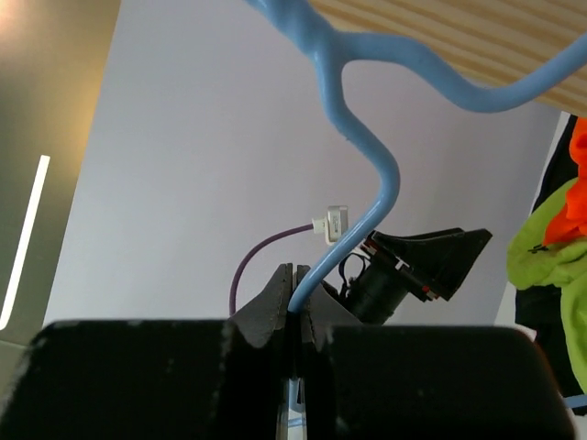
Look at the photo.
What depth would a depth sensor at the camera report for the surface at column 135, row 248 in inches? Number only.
30.6

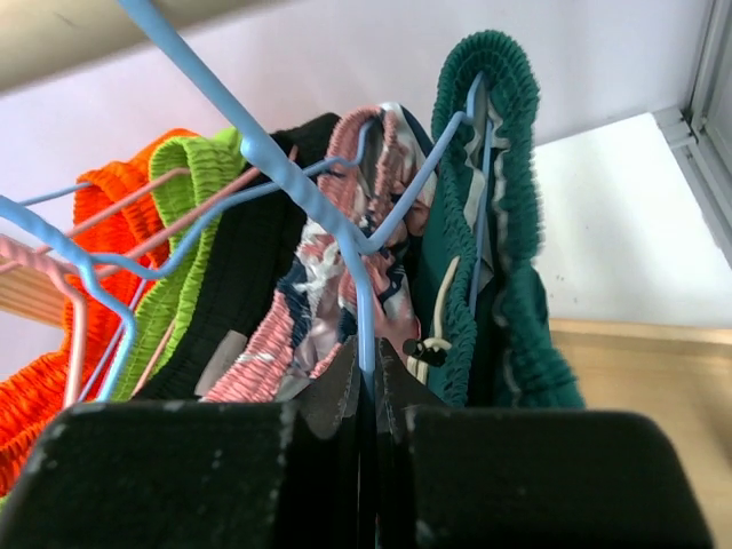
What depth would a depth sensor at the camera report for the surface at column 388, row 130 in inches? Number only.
9.8

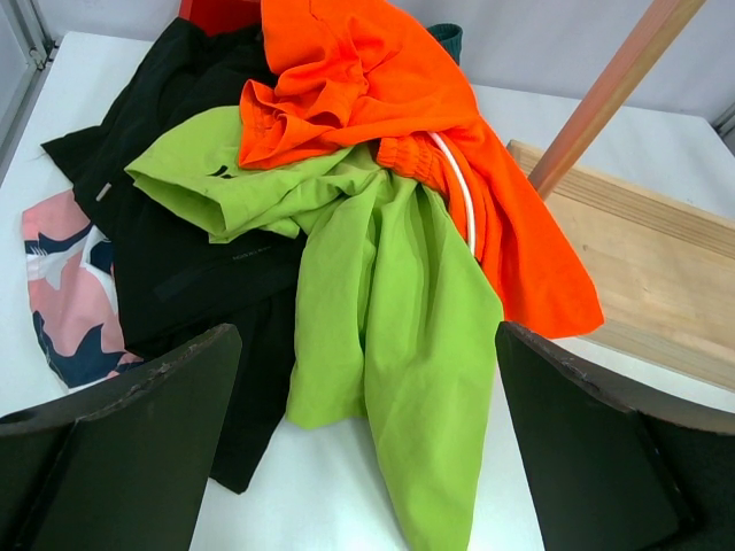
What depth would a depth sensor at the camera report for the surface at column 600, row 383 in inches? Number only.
3.6

